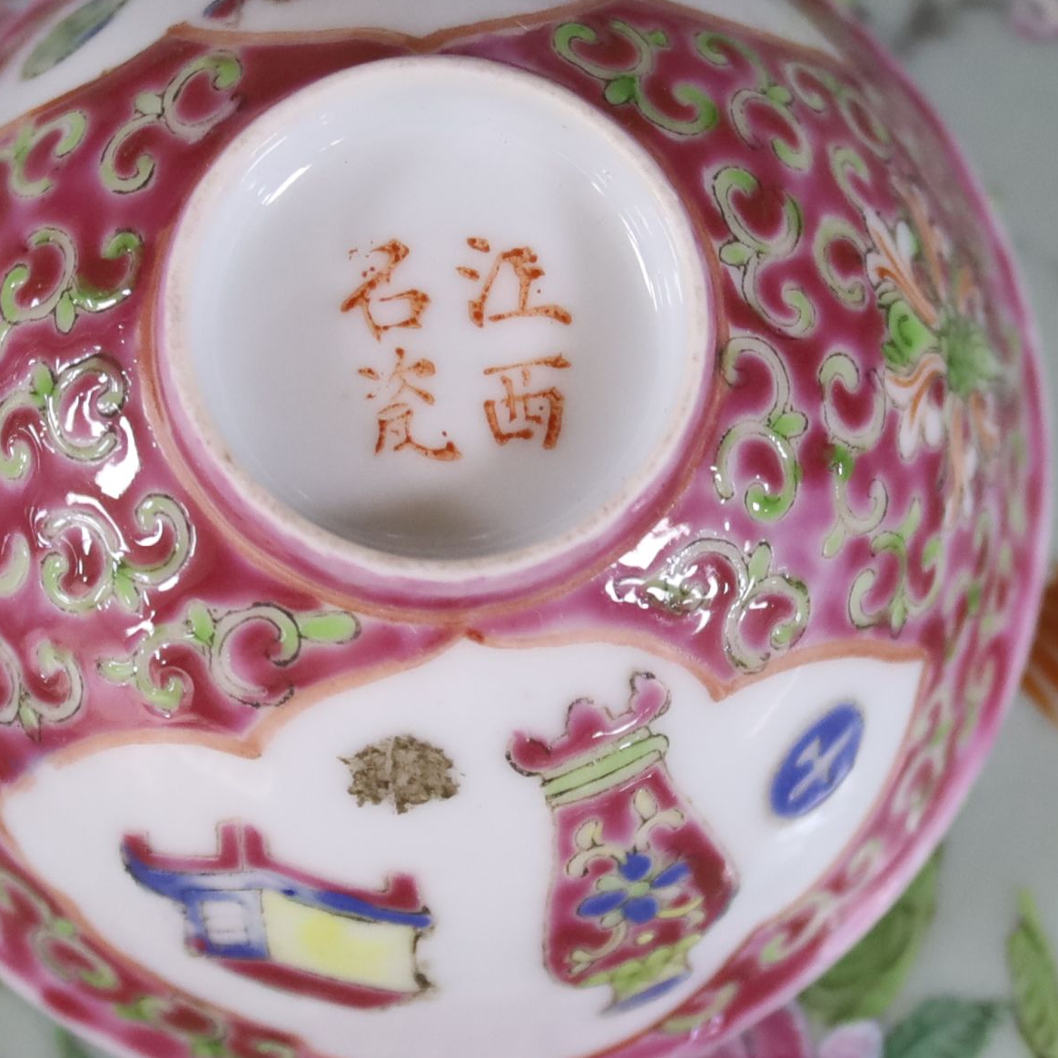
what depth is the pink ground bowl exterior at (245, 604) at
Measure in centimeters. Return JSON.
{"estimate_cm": 19.7}

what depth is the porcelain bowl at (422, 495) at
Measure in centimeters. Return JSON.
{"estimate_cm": 20.2}

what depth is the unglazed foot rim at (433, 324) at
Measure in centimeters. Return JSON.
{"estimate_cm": 20.3}

